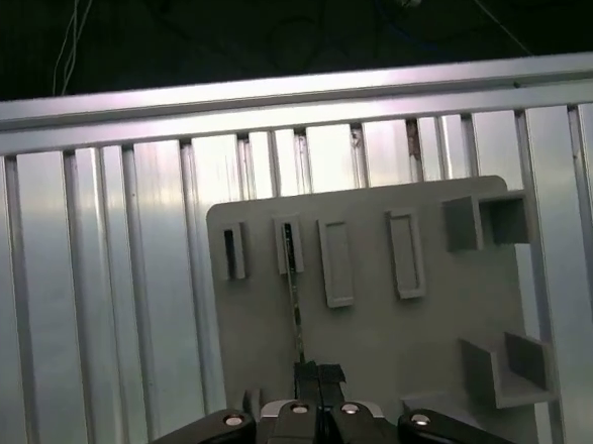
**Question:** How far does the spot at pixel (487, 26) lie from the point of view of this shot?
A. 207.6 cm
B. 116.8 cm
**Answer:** B

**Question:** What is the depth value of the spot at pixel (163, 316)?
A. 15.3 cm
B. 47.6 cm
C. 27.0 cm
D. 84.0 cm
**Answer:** C

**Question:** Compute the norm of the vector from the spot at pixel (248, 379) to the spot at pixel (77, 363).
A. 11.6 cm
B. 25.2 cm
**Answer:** A

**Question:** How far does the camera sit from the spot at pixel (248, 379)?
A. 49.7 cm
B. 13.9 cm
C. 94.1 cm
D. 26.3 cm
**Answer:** D

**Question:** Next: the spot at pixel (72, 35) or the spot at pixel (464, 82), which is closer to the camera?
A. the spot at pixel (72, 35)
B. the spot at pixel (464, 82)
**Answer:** B

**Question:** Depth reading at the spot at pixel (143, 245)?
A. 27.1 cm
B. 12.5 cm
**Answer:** A

